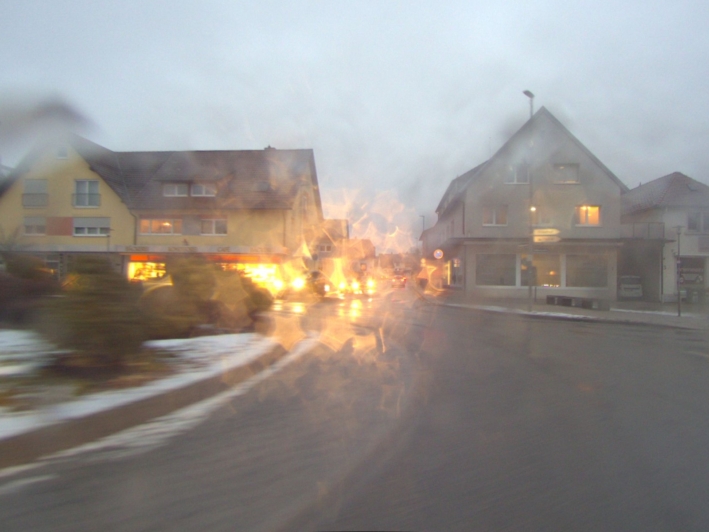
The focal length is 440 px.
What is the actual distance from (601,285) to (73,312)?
31281 millimetres

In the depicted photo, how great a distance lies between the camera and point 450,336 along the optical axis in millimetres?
9825

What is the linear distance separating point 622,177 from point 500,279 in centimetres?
1012

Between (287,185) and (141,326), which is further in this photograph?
(287,185)

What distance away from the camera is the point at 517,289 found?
29.6 meters

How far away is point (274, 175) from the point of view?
35.2m

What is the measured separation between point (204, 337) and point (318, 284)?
16.5 m

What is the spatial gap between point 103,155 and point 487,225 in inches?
1266

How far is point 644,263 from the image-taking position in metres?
30.5

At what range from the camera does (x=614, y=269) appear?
34.7 meters

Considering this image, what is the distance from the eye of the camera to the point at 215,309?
801 cm

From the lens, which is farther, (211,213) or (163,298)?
(211,213)

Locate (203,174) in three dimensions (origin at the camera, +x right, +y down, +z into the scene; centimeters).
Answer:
(-1148, -670, 3373)

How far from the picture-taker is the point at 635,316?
14.1m

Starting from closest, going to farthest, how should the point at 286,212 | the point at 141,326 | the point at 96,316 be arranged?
the point at 96,316, the point at 141,326, the point at 286,212

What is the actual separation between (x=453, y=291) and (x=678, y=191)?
16.9 m

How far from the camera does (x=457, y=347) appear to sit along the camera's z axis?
8.30 meters

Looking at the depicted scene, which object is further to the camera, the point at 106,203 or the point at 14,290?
the point at 106,203

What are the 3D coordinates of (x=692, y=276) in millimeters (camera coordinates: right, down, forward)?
(23197, 702, 29259)

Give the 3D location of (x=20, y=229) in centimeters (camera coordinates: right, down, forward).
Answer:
(-2595, -270, 3479)

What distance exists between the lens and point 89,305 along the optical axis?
4.58 metres

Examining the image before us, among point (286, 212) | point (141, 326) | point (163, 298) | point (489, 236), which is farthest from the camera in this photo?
point (286, 212)

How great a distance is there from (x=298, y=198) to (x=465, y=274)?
15.1 meters
